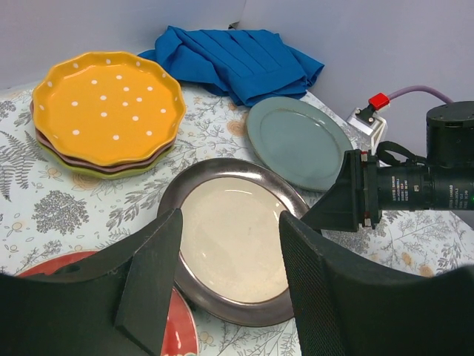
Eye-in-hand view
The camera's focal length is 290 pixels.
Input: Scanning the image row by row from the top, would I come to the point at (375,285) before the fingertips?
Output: No.
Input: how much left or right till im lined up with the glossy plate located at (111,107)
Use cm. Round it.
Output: Close to 17 cm to the left.
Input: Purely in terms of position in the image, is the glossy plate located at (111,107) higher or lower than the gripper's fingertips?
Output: The glossy plate located at (111,107) is higher in the image.
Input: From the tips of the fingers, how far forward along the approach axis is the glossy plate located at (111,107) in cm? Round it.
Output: 26 cm more.
